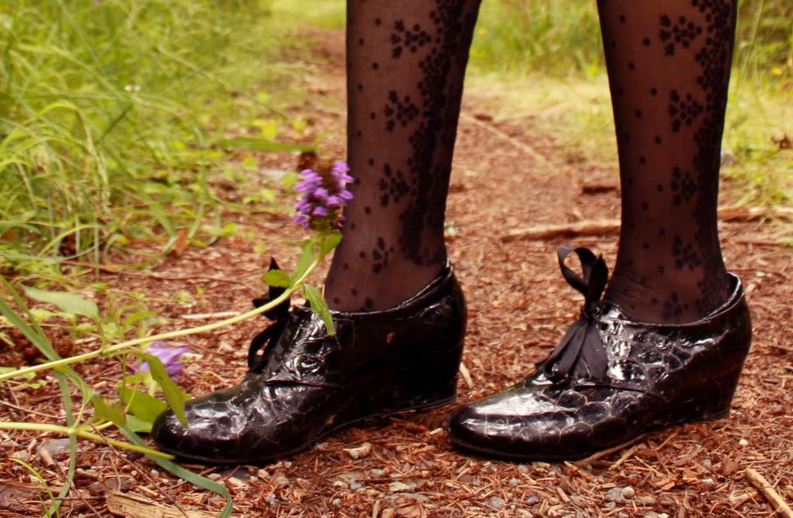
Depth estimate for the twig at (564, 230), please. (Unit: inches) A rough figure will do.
Estimated at 65 in.

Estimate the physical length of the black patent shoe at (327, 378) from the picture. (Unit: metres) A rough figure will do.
It's about 0.24 m long.

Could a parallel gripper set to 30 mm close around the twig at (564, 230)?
yes

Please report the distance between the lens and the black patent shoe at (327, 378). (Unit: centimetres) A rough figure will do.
About 102 cm from the camera.

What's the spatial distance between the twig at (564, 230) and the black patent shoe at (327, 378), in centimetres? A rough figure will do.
I'd say 69 cm.

